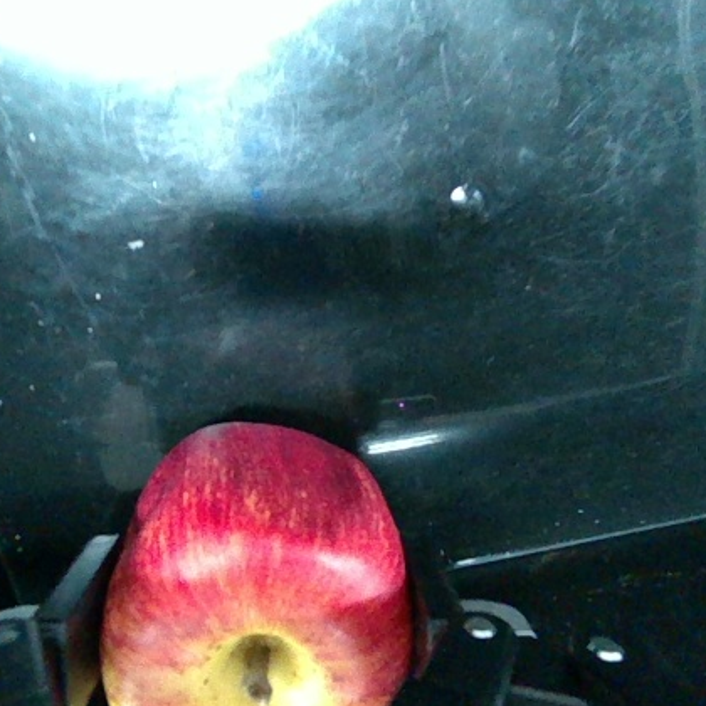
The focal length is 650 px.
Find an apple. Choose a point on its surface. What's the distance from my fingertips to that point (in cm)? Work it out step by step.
Where the fingertips would meet: at (261, 562), depth ≈ 16.4 cm
Apple: at (258, 594), depth ≈ 12.1 cm
Ahead = object depth - fingertip depth = 12.1 - 16.4 = -4.3 cm
Right of the fingertips ≈ 0.2 cm
Down from the fingertips ≈ -1.1 cm
Distance = √(ahead² + right² + down²) = √((-4.3)² + 0.2² + (-1.1)²) = 4.4 cm
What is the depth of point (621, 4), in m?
0.148
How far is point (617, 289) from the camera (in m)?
0.168
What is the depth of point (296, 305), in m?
0.167
